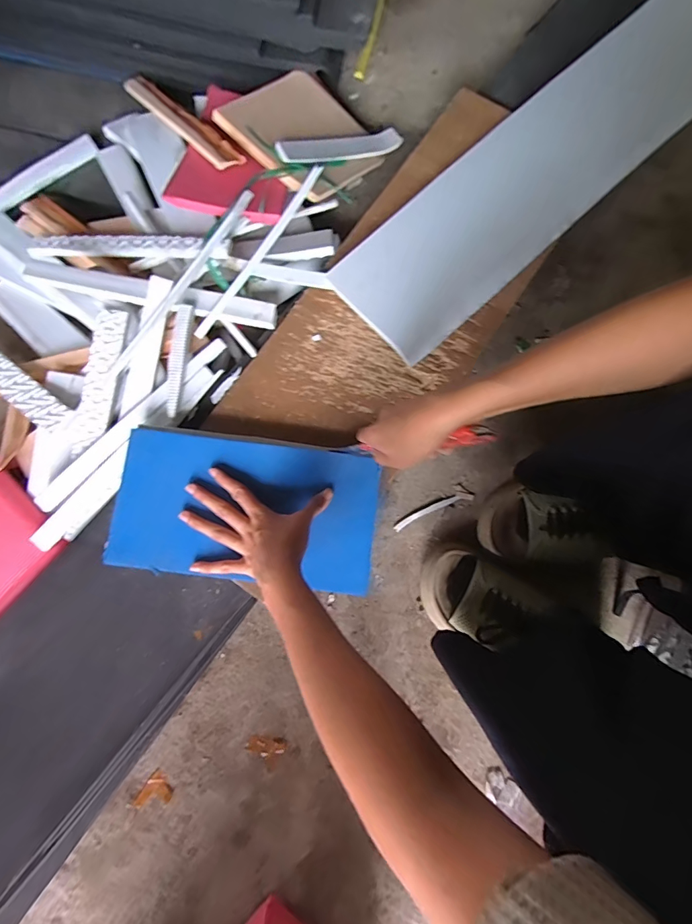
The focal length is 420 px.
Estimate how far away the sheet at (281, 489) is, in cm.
46.3
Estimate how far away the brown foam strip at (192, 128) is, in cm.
57.5
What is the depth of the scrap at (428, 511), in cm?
54.9
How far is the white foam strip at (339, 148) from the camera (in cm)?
55.9
